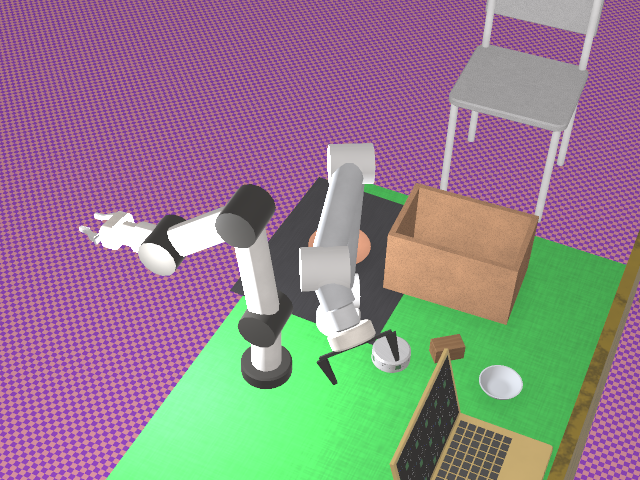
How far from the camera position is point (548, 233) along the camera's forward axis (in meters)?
3.893

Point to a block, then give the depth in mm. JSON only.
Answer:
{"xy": [450, 343], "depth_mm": 2256}

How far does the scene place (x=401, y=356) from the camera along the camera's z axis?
2.232 meters

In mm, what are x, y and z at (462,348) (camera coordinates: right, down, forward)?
(312, 237, 2252)

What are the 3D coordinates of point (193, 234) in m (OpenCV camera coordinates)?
(-0.244, -0.011, 1.982)

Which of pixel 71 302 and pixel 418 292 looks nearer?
pixel 418 292

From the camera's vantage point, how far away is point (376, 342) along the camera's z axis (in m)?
2.260

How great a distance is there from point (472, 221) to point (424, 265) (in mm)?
196

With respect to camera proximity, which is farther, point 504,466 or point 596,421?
point 596,421

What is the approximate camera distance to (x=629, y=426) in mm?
3239

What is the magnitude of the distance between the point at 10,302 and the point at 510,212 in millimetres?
1943

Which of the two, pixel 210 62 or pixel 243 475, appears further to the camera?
pixel 210 62

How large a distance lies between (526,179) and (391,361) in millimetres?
2084

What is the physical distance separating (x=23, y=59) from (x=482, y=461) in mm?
3349

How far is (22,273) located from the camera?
3.673 meters

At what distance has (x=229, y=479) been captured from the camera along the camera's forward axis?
2034mm

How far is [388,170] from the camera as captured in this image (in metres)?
4.148

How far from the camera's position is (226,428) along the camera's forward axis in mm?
2124
